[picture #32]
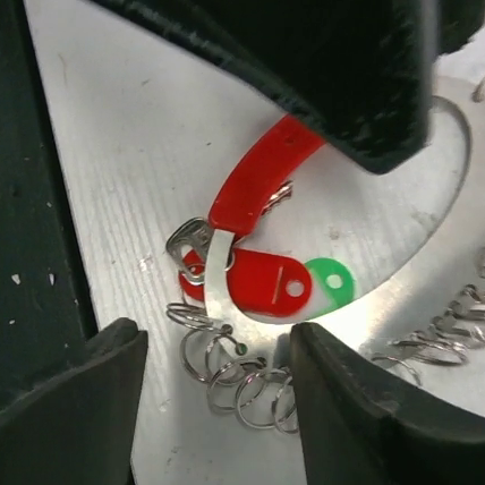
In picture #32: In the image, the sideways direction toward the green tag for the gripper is right.
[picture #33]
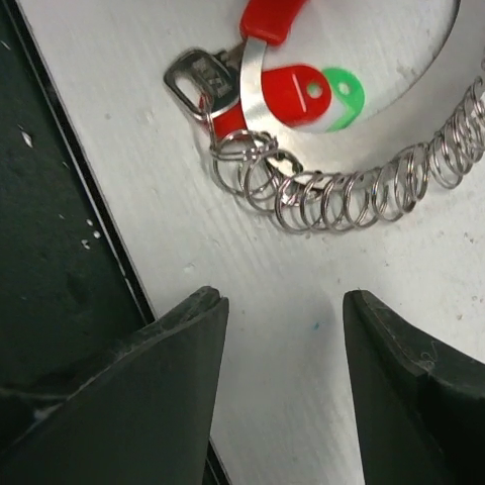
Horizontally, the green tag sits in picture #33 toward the right.
